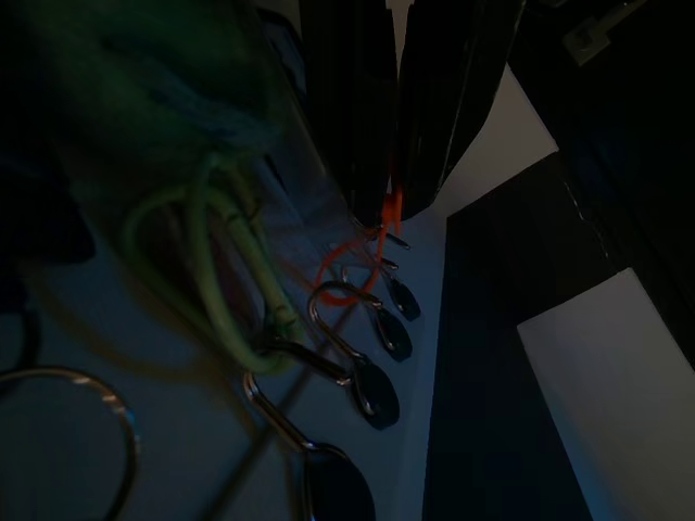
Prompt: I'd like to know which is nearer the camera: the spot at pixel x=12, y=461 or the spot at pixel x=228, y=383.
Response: spot at pixel x=12, y=461

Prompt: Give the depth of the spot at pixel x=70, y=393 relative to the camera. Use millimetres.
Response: 76

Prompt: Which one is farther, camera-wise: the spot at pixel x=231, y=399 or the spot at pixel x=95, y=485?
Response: spot at pixel x=231, y=399

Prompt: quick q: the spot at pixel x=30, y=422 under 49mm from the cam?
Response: No

